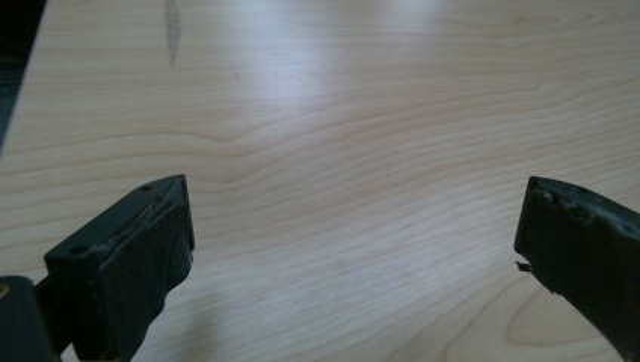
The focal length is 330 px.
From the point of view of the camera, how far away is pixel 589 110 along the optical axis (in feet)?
0.720

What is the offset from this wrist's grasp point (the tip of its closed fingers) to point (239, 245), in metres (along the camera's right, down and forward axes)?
(-0.041, 0.023, 0.015)

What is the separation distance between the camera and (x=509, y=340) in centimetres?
11.8

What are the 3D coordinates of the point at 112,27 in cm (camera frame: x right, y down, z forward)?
(-12.9, -9.5, 20.1)

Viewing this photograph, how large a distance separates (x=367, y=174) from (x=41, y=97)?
0.163 meters

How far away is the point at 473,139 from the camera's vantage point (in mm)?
184

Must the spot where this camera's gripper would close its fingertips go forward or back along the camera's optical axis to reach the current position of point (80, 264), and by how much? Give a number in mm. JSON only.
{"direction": "back", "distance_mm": 58}

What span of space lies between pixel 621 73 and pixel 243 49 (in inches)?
11.53

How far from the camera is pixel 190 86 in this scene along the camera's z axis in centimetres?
17.8

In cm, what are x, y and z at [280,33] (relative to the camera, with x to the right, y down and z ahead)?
(-2.8, -10.1, 22.4)

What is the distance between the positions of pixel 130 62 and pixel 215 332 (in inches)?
6.21

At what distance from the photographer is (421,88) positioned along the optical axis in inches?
8.21

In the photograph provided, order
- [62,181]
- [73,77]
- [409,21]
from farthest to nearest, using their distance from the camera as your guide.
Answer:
[409,21], [73,77], [62,181]

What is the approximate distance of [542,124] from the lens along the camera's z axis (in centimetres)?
20.3

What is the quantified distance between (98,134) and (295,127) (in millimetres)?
91

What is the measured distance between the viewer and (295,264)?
12.5 cm

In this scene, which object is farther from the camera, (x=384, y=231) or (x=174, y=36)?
(x=174, y=36)

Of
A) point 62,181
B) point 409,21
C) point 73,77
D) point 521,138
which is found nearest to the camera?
point 62,181

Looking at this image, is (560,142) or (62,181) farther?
(560,142)

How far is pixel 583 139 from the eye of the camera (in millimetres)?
199

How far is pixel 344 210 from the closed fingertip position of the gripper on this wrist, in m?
0.033

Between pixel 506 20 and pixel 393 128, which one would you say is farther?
pixel 506 20

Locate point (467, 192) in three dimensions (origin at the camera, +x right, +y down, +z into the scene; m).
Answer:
(0.072, 0.005, 0.159)

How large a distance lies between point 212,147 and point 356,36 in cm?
14.4

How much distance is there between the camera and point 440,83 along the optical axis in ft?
0.704

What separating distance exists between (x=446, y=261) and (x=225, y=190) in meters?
0.097

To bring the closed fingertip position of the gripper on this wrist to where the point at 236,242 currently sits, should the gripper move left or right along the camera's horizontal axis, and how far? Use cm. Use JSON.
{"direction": "left", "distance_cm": 4.2}
